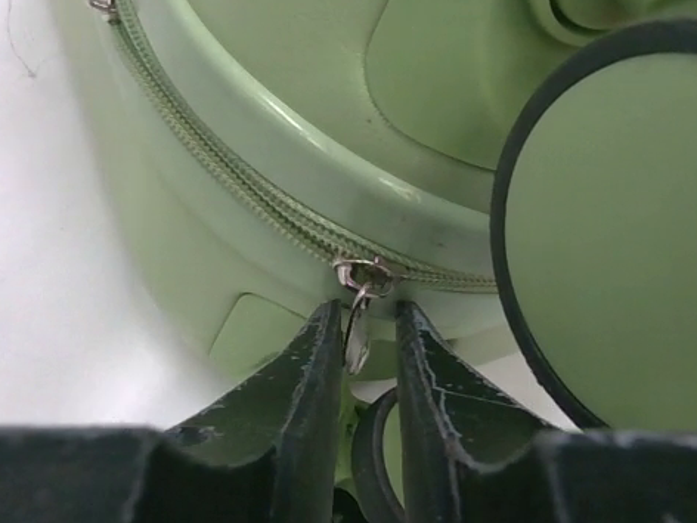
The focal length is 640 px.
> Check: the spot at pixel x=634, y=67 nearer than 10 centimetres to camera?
Yes
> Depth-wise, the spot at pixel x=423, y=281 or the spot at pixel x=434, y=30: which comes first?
The spot at pixel x=434, y=30
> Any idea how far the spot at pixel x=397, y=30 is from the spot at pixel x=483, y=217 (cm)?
Approx. 3.9 centimetres
